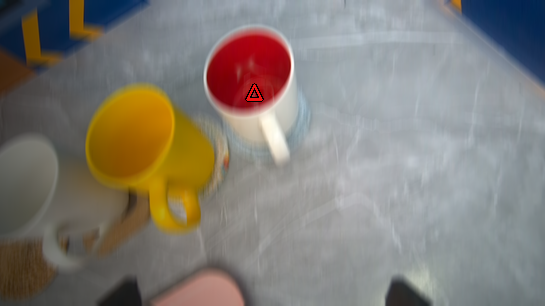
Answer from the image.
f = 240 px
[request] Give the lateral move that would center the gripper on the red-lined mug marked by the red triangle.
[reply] 1.1 cm left
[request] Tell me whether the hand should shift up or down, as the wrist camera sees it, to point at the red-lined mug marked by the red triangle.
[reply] up
